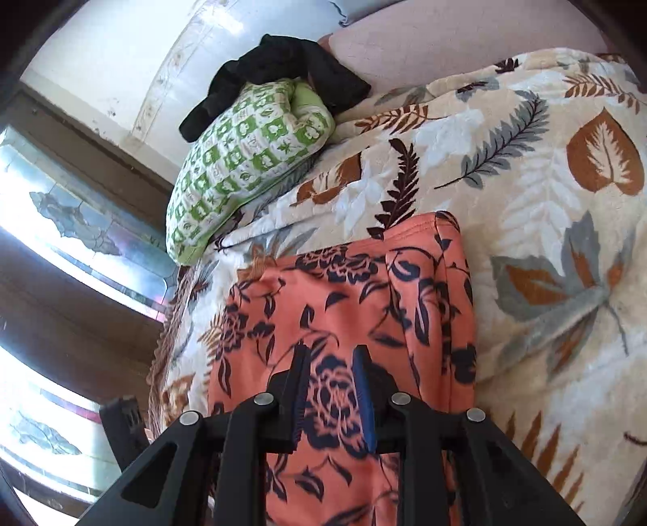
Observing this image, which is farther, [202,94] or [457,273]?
[202,94]

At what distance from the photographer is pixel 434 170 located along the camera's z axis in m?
0.248

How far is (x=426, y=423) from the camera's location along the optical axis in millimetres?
66

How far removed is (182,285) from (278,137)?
19.51 inches

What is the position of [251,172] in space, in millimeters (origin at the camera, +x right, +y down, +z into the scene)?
(-139, -203, 403)

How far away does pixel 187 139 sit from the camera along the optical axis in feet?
1.503

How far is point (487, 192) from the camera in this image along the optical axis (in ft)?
0.639

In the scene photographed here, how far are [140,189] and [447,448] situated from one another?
1.257m

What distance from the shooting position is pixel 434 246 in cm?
17.4

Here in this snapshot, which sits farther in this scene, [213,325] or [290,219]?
[213,325]

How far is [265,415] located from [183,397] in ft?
1.321

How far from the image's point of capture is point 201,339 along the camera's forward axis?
0.416 m

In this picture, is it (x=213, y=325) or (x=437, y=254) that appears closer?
(x=437, y=254)

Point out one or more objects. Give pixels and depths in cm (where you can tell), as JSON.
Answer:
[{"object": "black cloth", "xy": [279, 77], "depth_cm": 39.3}, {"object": "window", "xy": [60, 243]}, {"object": "garment", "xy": [343, 291], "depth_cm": 19.3}]

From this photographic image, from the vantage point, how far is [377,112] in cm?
36.8

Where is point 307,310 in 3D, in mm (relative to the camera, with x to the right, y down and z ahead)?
(-17, 21, 207)

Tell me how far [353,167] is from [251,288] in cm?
21.7

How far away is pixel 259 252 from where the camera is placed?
0.407m
